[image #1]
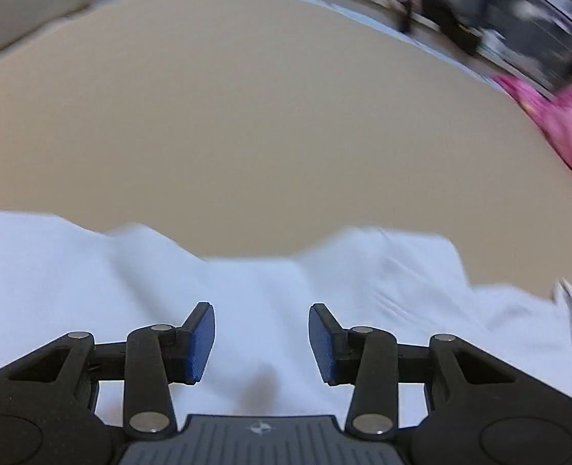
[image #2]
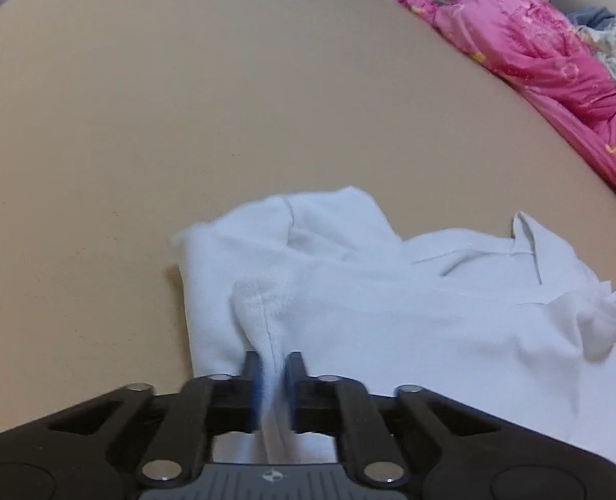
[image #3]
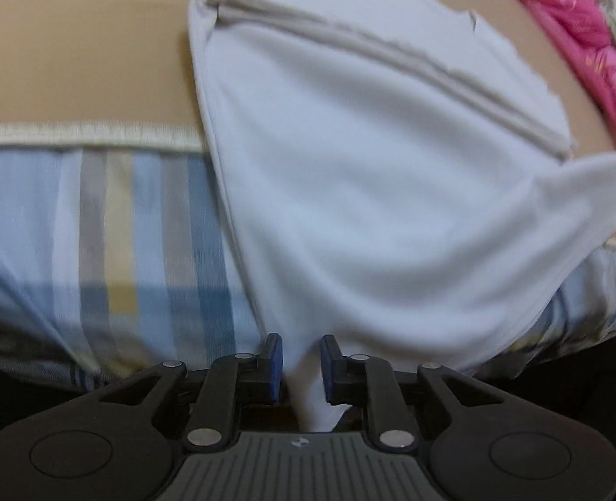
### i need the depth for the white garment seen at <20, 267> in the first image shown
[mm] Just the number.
181

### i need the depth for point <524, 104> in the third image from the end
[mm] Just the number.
1100

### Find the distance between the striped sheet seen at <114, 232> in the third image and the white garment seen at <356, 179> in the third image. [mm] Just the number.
133

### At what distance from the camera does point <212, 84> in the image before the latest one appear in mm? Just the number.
381

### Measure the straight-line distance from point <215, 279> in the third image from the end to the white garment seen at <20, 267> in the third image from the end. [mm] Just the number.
120

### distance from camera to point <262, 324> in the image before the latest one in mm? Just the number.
167

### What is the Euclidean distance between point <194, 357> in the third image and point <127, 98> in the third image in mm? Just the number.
153

